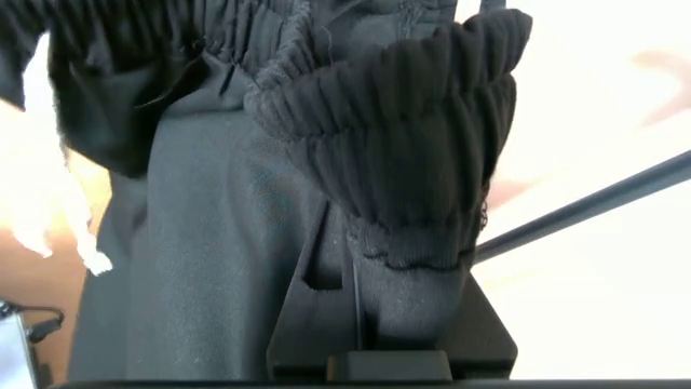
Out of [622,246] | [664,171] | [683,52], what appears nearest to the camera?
[664,171]

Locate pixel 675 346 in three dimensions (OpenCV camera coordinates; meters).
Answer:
(0.428, 0.191, 0.441)

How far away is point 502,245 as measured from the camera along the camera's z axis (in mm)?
372

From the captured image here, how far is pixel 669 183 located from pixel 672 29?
0.945 feet

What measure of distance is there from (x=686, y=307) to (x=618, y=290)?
0.227 feet

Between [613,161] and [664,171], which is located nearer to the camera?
[664,171]

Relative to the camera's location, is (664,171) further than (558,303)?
No

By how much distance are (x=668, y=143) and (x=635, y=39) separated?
14.5cm

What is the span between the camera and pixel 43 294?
861mm

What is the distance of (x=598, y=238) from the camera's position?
1.671 feet

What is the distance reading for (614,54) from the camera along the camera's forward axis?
1.470 feet

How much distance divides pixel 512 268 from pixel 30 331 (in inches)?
35.88

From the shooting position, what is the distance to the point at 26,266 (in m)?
0.87

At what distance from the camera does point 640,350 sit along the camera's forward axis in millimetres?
471

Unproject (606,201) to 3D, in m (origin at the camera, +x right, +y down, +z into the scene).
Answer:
(0.214, 0.003, 0.279)

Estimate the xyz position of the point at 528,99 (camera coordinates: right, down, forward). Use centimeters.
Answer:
(29.7, -15.8, 55.2)

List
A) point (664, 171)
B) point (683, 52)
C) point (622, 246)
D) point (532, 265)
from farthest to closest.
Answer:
point (532, 265) → point (622, 246) → point (683, 52) → point (664, 171)

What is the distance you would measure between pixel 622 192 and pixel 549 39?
1.037ft

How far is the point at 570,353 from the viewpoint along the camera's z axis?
0.55 metres

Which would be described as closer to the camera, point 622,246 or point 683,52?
point 683,52

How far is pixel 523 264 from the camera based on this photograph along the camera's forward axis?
0.62 m

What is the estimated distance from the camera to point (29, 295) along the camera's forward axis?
847mm

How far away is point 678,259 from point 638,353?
0.15 m
